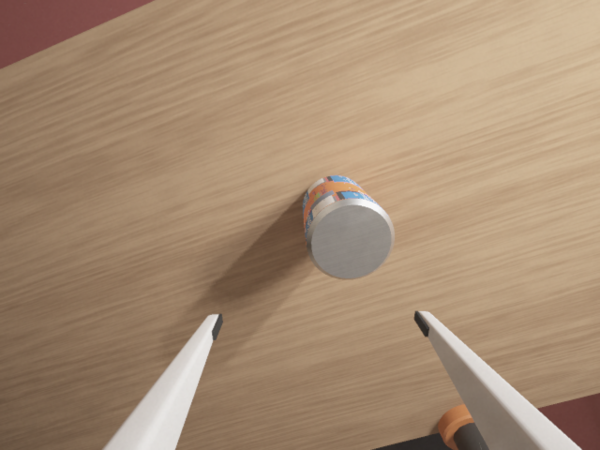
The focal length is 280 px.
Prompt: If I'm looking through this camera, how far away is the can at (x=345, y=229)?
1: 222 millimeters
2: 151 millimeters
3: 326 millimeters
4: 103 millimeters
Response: 1

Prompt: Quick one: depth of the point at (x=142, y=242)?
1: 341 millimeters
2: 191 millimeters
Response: 1

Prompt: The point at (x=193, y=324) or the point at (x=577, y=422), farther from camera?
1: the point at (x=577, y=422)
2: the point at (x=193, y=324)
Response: 1

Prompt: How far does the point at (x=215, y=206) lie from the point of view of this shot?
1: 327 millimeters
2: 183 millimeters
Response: 1

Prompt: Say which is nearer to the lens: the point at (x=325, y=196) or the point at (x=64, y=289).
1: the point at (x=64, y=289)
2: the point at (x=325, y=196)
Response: 2

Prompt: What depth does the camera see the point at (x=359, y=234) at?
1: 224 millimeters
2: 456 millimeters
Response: 1

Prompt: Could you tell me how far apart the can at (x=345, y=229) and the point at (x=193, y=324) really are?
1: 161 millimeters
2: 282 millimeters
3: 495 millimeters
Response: 2

